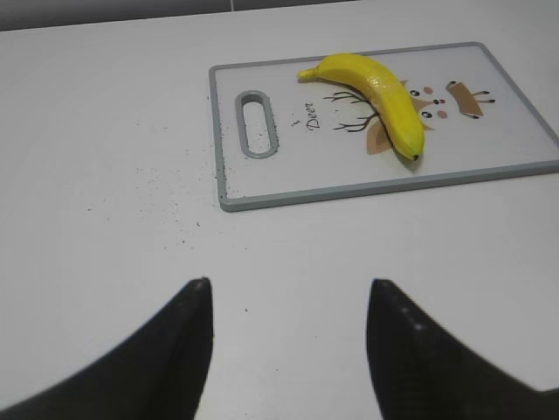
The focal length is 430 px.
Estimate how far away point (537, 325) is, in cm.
33.2
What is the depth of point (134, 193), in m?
0.424
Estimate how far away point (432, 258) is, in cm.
37.0
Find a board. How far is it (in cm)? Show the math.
Pixel: (489, 149)
Edge pixels: (214, 139), (535, 108)
Apparent size = sqrt((535 - 214)**2 + (139 - 108)**2) = 322 px
True size ~ 35.4 cm
Depth = focal length * true size / apparent size = 430 * 35.4 / 322 = 47.3 cm
